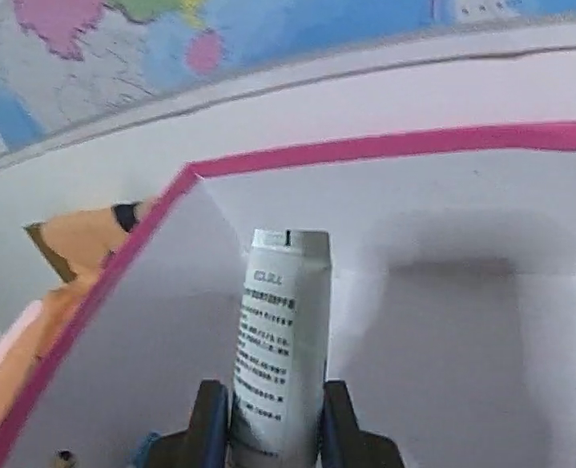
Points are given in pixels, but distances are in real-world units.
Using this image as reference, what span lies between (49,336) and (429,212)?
0.387 metres

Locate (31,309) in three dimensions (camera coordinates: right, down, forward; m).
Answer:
(-0.302, 0.085, 0.521)

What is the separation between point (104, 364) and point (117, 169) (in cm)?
24.5

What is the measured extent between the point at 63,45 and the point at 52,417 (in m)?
0.304

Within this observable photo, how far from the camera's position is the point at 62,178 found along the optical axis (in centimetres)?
51.8

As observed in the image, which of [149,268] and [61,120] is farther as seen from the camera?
[61,120]

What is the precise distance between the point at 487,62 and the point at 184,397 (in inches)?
11.26

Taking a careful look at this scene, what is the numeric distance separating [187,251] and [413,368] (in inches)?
6.57

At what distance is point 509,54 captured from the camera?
23.5 cm

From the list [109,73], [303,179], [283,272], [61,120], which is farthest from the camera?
[61,120]

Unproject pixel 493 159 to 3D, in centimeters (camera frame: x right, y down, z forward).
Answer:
(10.2, -3.8, 22.8)

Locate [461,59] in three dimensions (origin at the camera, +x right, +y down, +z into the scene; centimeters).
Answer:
(9.6, -9.8, 25.1)

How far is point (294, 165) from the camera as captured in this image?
0.292m

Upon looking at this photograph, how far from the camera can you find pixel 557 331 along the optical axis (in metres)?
0.237

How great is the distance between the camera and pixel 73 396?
249mm

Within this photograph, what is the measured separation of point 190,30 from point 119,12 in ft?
0.207

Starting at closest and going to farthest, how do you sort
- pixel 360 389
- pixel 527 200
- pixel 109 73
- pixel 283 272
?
pixel 283 272
pixel 527 200
pixel 360 389
pixel 109 73

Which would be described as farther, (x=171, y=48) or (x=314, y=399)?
(x=171, y=48)

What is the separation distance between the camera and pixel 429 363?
10.24 inches

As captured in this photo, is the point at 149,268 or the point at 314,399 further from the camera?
the point at 149,268

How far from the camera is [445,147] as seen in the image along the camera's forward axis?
0.237 m

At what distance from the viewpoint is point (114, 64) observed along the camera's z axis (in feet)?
1.194

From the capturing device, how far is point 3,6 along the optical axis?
1.197 feet
